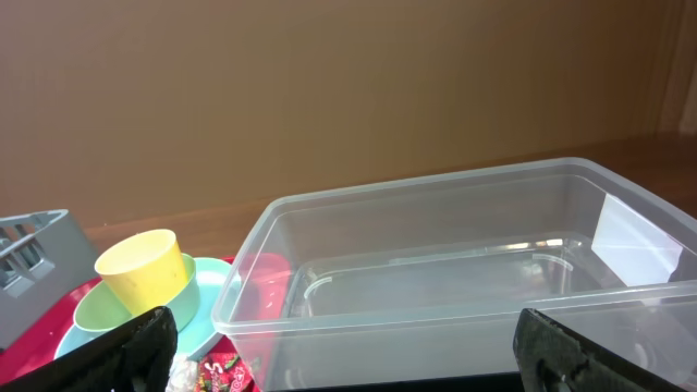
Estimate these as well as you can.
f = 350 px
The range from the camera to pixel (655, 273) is 9.8 inches.
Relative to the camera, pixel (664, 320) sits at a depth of 7.8 inches.
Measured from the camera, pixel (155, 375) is 3.3 inches away.
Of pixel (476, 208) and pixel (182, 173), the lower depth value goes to pixel (476, 208).
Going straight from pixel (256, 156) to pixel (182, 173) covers 5.5 inches.
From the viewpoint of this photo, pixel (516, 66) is 21.1 inches away.
